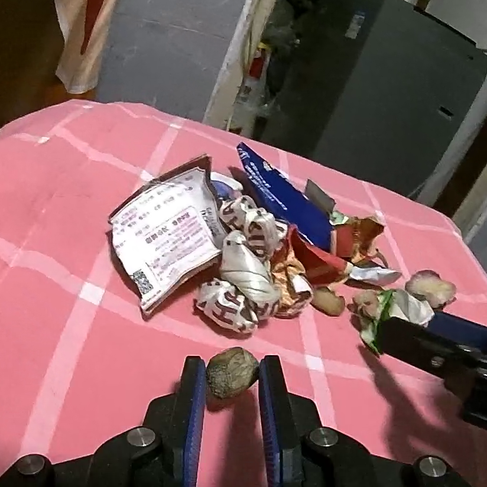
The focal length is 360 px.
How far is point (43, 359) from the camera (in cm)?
11.7
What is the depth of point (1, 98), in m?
0.233
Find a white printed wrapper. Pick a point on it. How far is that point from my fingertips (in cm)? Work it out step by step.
Where the fingertips would meet: pixel (227, 369), depth ≈ 13.1 cm
White printed wrapper: pixel (168, 232), depth ≈ 16.6 cm
Forward = object depth - fingertip depth = 16.6 - 13.1 = 3.5 cm
Right of the fingertips ≈ -2.7 cm
Down from the fingertips ≈ -5.4 cm
Straight-line distance = √(forward² + right² + down²) = √(3.5² + (-2.7)² + (-5.4)²) = 7.0 cm
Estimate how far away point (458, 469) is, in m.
0.141
